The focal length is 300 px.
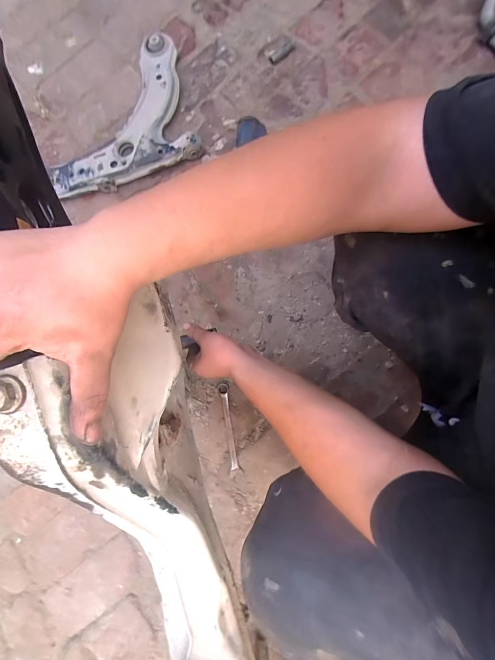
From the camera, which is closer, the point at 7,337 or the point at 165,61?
the point at 7,337

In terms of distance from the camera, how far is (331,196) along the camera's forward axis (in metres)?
0.234

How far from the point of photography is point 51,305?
0.190 metres

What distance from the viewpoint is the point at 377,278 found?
0.308m

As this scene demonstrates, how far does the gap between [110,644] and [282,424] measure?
70.4 cm

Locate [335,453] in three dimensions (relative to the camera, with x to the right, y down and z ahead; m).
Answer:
(0.093, 0.130, 0.322)

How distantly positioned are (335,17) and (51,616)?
154.2 cm

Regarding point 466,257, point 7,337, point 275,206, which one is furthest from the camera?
point 466,257

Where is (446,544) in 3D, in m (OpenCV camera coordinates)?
(0.135, 0.146, 0.207)

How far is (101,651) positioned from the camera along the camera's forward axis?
2.138 feet

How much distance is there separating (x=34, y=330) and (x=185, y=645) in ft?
1.278

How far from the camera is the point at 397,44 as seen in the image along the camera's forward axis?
73.4cm

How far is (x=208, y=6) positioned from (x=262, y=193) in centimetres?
88.8

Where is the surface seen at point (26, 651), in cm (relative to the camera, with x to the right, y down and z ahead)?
(-48.0, 69.8, 66.2)

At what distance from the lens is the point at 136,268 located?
215mm

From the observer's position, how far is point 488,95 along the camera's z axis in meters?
0.198

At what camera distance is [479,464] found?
0.984ft

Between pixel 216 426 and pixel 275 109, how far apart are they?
0.768 m

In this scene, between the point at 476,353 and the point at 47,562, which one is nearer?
the point at 476,353

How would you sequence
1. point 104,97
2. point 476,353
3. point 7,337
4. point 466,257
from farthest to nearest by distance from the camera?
point 104,97, point 476,353, point 466,257, point 7,337

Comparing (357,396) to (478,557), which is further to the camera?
(357,396)

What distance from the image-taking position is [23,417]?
0.681 feet

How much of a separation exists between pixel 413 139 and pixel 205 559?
0.461 meters
